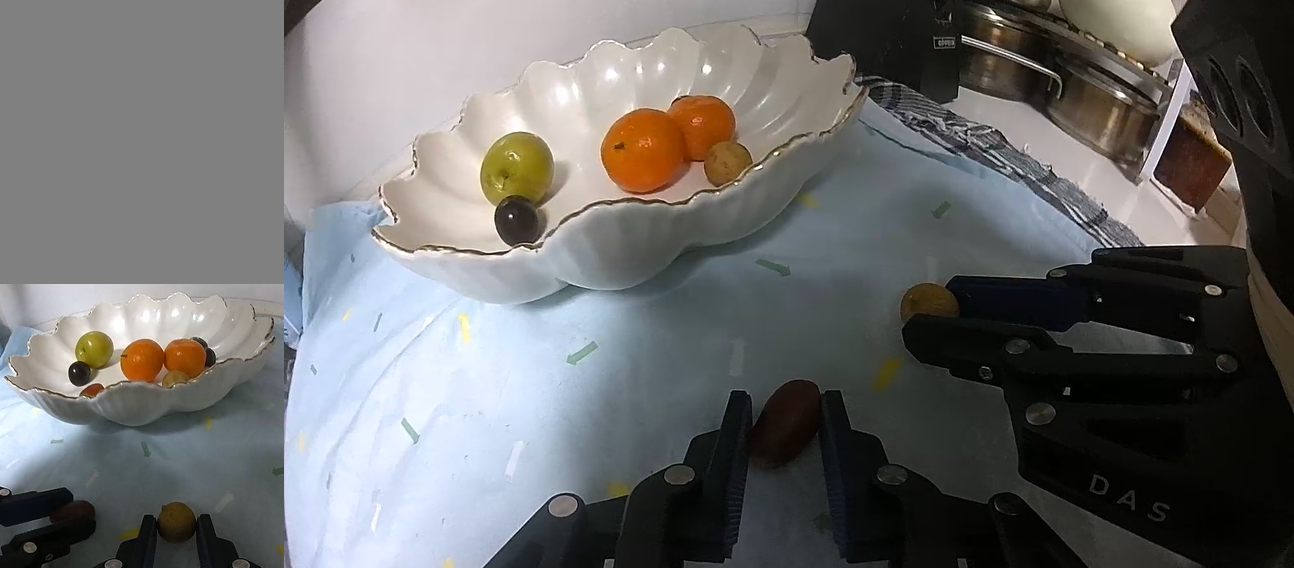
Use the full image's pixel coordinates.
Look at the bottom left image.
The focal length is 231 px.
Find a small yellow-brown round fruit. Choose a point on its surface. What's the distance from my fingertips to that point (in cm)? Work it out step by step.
Where the fingertips would meet: at (178, 522), depth ≈ 12.9 cm
Small yellow-brown round fruit: at (176, 521), depth ≈ 11.7 cm
Forward = object depth - fingertip depth = 11.7 - 12.9 = -1.2 cm
Right of the fingertips ≈ -0.1 cm
Down from the fingertips ≈ -0.4 cm
Distance = sqrt(forward^2 + right^2 + down^2) = sqrt((-1.2)^2 + (-0.1)^2 + (-0.4)^2) = 1.3 cm
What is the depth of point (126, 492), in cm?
15.2
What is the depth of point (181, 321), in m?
0.29
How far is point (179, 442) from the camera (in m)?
0.18
